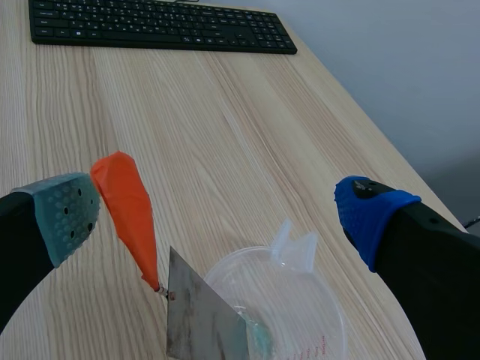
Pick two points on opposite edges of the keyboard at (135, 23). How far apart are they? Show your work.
Physical span ≈ 40.9 cm
Opposite edges: (30, 19), (285, 29)
Span in the image = sqrt((285 - 30)^2 + (29 - 19)^2) = 255 px
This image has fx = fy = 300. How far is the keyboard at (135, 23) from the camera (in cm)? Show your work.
Depth = focal length * physical span / span in the image = 300 * 40.9 / 255 = 48.1 cm
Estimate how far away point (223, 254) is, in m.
0.278
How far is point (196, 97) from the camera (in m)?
0.399
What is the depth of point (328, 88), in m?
0.507
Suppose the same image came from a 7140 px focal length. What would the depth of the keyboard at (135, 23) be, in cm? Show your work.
Depth = focal length * physical span / span in the image = 7140 * 40.9 / 255 = 1145.2 cm
